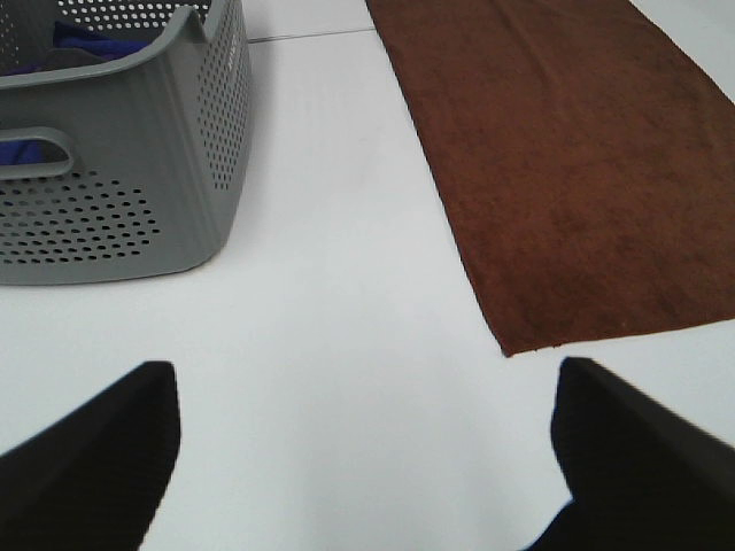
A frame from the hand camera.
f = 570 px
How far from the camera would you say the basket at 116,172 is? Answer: 36.2 cm.
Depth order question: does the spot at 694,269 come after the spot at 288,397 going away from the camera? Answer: Yes.
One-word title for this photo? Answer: Laundry
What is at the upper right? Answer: It is a brown cloth, like a towel, laid flat on the white surface.
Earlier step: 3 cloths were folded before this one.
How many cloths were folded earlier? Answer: 3 cloths
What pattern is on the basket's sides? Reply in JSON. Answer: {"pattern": "rows of small holes"}
